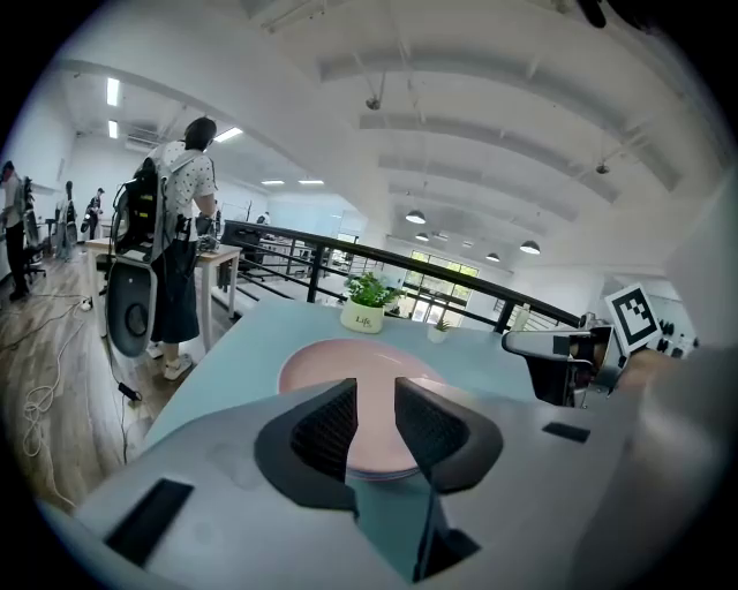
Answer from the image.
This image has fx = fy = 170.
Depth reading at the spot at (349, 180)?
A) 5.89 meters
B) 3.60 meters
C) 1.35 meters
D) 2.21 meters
B
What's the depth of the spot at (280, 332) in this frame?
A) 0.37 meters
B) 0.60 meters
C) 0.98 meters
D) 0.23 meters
A
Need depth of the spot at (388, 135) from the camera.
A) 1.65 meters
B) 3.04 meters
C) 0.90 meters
B
